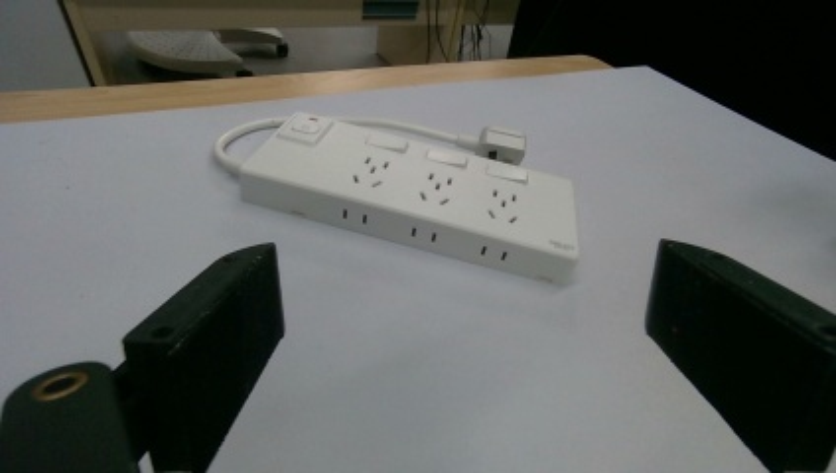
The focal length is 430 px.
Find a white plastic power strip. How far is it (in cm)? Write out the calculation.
Position in the image: (456, 203)
Edge pixels: (256, 152), (576, 235)
Apparent span = √((576 − 256)² + (235 − 152)²) = 331 px
True span ≈ 21.1 cm
Depth = focal length × true span ÷ apparent span = 430 × 21.1 ÷ 331 = 27.4 cm
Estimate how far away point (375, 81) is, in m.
0.49
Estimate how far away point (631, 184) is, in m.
0.37
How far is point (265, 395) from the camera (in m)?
0.19
